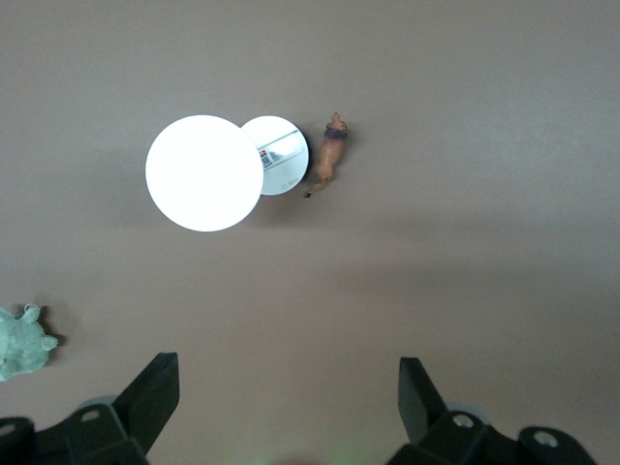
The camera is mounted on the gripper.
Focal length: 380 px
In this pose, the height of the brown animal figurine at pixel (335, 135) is 2.9 inches.
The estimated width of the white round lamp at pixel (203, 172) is 4.6 inches.
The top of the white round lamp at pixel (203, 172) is 8.9 inches above the table.
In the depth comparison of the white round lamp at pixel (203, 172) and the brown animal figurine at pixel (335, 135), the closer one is the white round lamp.
